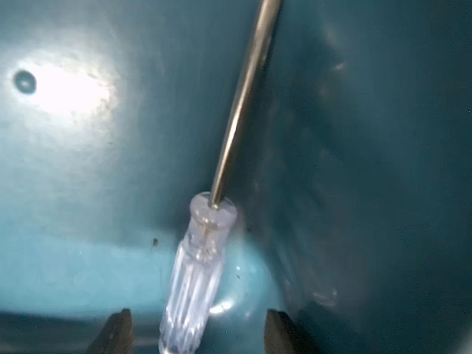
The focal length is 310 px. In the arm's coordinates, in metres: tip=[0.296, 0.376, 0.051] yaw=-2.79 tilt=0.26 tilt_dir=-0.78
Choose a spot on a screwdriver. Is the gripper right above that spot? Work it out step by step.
Screwdriver: at (197, 278)
Going straight down, the gripper lands at: (207, 295)
Error right in the image ≈ -0.004 m
Error up in the image ≈ 0.007 m
Image right, in the arm's axes = (cos(yaw), sin(yaw)) = (cos(-2.79), sin(-2.79)) = (-0.939, -0.344)
Image up, in the arm's axes = (-sin(yaw), cos(yaw)) = (0.344, -0.939)
Move = error right × image right + error up × image up = -0.004 × (-0.939, -0.344) + 0.007 × (0.344, -0.939) = (0.006, -0.005) m
Goal = tip + move = (0.296, 0.376) + (0.006, -0.005) = (0.302, 0.371) m
Length of the move = √(0.006² + (-0.005)²) = 0.008 m
Lined up (within 0.02 m)? 0.008 < 0.02, so yes
